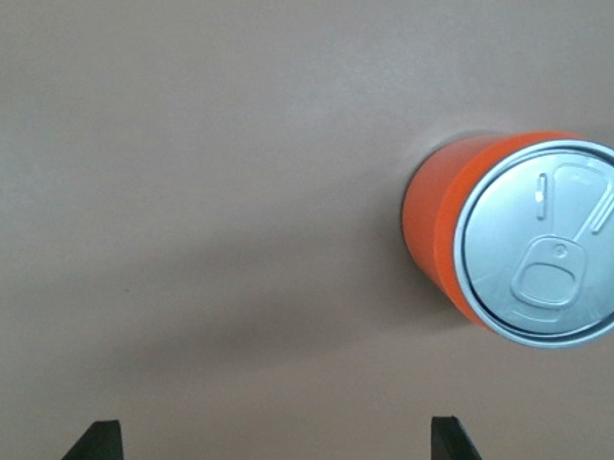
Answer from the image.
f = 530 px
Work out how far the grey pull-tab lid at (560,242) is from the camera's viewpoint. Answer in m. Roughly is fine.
0.40 meters
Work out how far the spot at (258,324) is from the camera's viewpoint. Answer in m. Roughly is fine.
0.63 meters
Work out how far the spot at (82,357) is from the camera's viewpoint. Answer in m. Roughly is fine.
0.65 meters
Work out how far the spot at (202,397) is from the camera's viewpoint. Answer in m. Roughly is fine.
0.65 meters
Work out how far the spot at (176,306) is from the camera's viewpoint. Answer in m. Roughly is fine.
0.63 meters
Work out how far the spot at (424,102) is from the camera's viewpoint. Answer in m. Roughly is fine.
0.59 meters
